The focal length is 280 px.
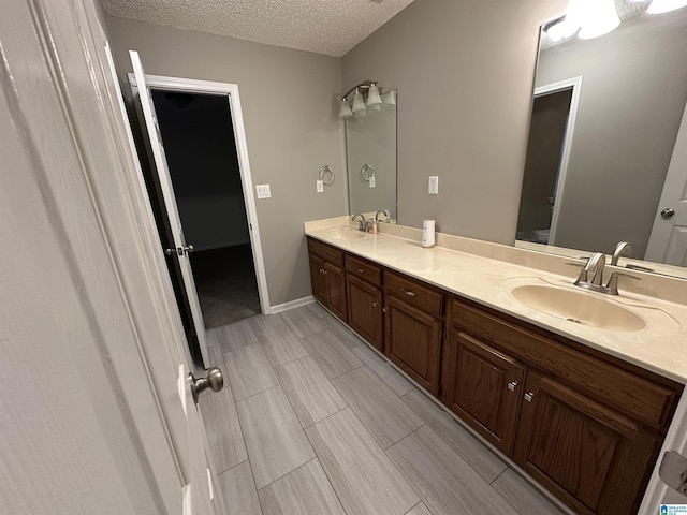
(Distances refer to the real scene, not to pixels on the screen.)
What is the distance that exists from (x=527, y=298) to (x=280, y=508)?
1.50m

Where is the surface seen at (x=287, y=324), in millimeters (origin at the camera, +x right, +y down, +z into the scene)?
(-547, 651, 2676)

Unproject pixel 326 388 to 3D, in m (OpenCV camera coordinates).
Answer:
(-0.11, 0.87, 1.83)

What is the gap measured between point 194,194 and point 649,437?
612cm

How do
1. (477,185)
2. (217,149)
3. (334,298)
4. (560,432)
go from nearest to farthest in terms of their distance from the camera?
(560,432) < (477,185) < (334,298) < (217,149)

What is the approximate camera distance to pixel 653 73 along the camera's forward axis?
1.09m

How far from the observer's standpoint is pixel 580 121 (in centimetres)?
130

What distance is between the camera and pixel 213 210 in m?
5.55

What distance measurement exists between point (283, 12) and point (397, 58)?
2.85 ft

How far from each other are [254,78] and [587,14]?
221 centimetres

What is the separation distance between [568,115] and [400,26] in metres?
1.38

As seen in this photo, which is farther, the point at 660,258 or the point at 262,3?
the point at 262,3

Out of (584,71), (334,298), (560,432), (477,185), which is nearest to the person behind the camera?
(560,432)

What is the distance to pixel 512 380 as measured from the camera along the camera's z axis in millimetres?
1173

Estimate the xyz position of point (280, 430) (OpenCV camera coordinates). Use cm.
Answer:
(-36, 98, 156)

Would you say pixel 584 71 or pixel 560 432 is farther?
pixel 584 71

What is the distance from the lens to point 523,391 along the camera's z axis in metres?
1.14

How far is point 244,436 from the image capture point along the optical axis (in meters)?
1.54

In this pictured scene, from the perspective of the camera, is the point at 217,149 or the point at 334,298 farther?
the point at 217,149

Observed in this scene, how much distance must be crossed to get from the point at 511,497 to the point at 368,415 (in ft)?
2.38

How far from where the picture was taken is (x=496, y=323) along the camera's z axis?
1189 millimetres

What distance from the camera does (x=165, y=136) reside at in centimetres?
486

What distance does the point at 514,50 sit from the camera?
1.47 m
